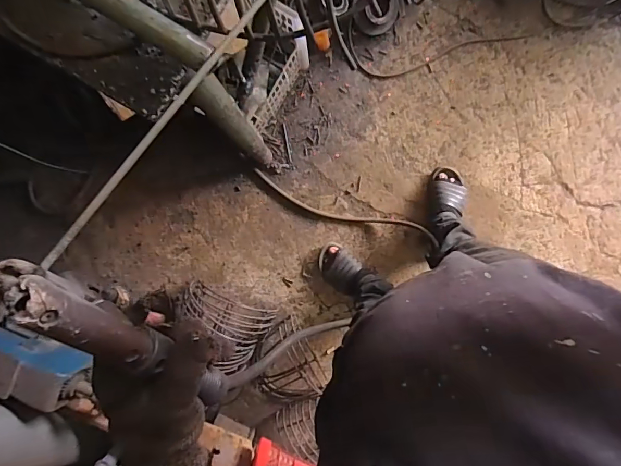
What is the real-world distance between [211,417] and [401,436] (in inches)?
43.79

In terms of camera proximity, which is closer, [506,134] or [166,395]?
[166,395]

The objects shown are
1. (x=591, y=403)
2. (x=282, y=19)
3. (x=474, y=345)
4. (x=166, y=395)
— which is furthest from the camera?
(x=282, y=19)

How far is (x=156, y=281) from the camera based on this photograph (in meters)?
1.275

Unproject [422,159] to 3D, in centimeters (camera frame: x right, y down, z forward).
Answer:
(33.2, -21.4, 121.9)

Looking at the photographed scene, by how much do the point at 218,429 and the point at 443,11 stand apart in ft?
4.432

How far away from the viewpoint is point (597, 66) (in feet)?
3.910

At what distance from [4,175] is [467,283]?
1318mm

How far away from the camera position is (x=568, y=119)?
1.202 meters

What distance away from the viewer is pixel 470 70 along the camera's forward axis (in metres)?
1.201

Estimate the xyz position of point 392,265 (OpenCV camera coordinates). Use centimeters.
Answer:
(24.7, 9.7, 123.9)

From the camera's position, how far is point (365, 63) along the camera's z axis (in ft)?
3.976

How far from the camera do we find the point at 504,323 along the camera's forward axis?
0.869ft

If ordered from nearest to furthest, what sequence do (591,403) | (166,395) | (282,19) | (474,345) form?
(591,403) → (474,345) → (166,395) → (282,19)

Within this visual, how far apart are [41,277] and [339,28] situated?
114.5cm

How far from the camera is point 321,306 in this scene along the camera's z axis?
49.01 inches

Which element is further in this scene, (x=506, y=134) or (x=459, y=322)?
(x=506, y=134)

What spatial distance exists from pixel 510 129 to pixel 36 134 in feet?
4.433

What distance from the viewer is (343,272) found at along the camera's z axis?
46.90 inches

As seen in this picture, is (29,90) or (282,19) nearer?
(282,19)

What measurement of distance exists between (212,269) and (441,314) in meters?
1.035

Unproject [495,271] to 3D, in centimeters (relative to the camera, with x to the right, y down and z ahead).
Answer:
(15.4, 3.2, 34.5)

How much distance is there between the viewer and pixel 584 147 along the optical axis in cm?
120.9
